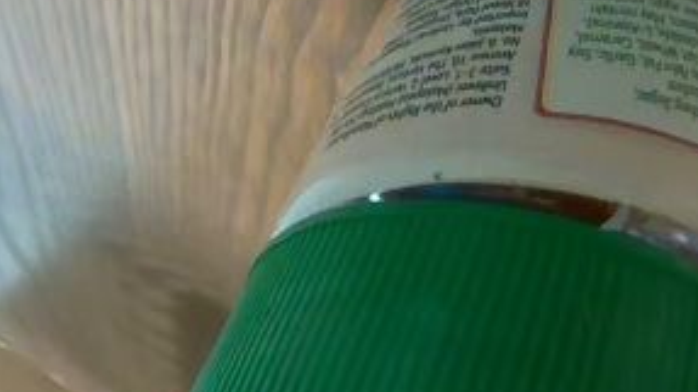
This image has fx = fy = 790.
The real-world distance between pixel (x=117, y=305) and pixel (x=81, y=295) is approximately 0.036 metres.
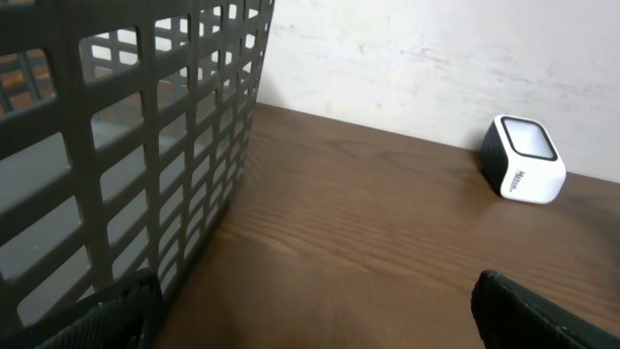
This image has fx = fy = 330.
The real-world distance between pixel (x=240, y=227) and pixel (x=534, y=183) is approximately 0.405 metres.
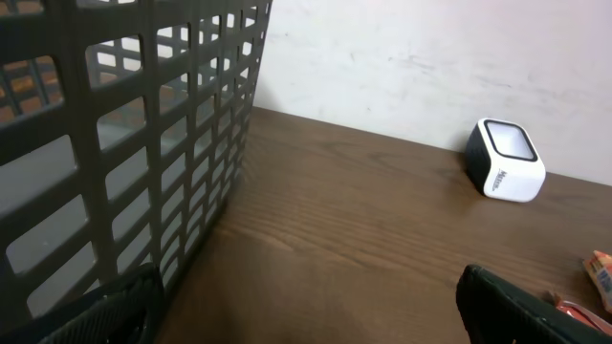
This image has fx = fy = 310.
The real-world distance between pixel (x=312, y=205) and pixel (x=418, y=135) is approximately 0.319 metres.
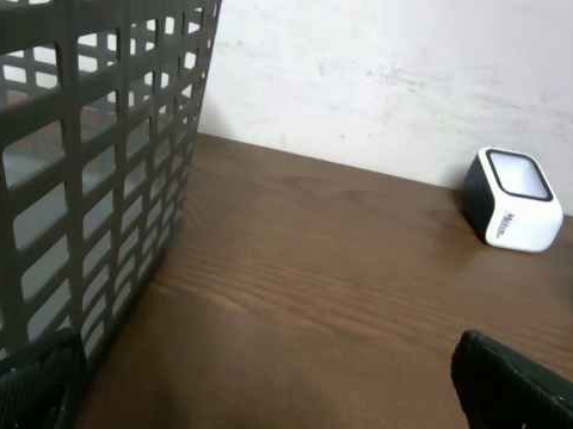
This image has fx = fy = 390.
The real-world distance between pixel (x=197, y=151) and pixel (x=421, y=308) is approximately 0.368 metres.
